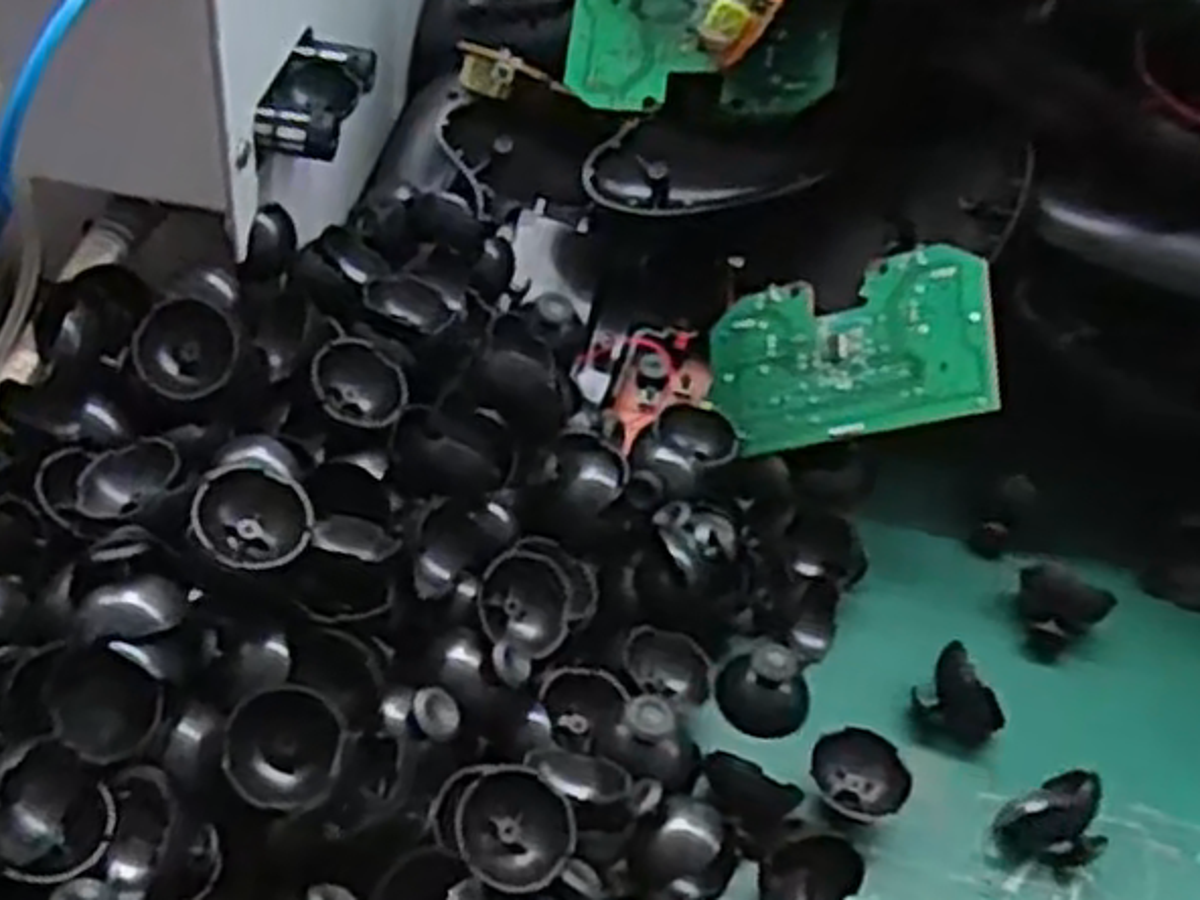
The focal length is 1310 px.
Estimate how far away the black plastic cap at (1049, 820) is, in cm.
35.0
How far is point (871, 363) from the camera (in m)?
0.407
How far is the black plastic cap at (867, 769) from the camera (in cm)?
35.6
